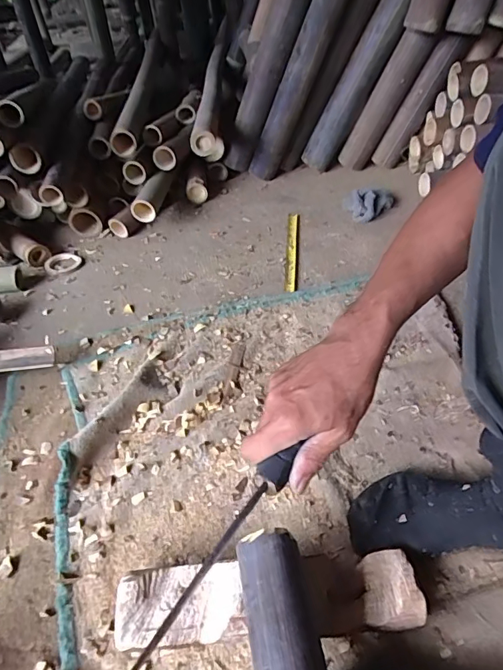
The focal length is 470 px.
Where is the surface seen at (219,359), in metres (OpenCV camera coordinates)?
(-0.052, 0.040, 0.763)

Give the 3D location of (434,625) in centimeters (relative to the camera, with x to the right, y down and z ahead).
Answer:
(18.6, 29.6, 47.4)

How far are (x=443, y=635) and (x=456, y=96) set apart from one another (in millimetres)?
1003

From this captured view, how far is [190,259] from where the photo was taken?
98.4 cm

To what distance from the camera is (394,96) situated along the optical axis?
1105 millimetres

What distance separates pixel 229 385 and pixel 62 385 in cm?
27.0

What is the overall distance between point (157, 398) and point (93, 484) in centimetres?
15.1

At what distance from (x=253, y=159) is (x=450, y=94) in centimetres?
46.9

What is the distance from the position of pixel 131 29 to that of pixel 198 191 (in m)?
1.63

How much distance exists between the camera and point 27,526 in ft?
1.91

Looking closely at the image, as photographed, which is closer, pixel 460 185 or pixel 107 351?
pixel 460 185

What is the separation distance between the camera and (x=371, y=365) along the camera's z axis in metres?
0.40

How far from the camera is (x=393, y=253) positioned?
434mm

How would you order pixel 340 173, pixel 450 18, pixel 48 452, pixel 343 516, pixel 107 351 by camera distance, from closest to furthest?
1. pixel 343 516
2. pixel 48 452
3. pixel 107 351
4. pixel 450 18
5. pixel 340 173

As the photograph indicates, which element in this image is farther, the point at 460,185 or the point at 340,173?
the point at 340,173

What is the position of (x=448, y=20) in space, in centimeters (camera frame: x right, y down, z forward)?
(39.8, -63.6, 94.1)

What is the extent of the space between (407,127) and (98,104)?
2.483 feet

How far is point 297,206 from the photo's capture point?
1.11 metres

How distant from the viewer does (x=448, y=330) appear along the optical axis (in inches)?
30.10

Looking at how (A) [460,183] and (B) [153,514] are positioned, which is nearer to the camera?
(A) [460,183]

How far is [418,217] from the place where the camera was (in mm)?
444

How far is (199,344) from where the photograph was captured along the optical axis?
0.79 m

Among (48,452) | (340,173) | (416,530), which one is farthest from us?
(340,173)
